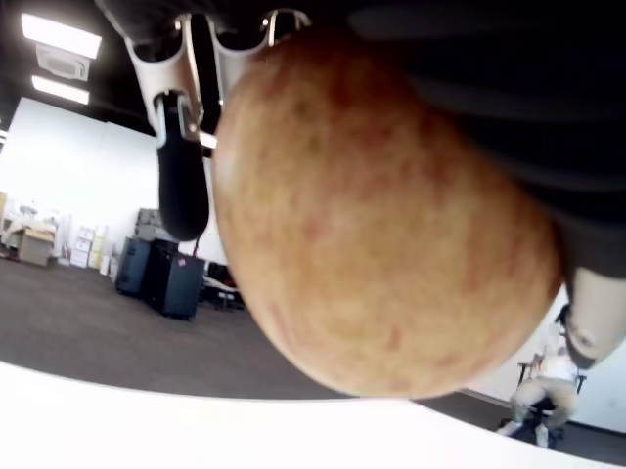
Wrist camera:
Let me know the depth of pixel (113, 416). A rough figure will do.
42 cm
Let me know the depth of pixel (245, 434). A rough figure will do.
50 cm
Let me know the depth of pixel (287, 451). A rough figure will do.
48 cm
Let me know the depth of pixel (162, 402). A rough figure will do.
52 cm
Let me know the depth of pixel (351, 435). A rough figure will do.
58 cm
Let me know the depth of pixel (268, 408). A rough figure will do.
63 cm
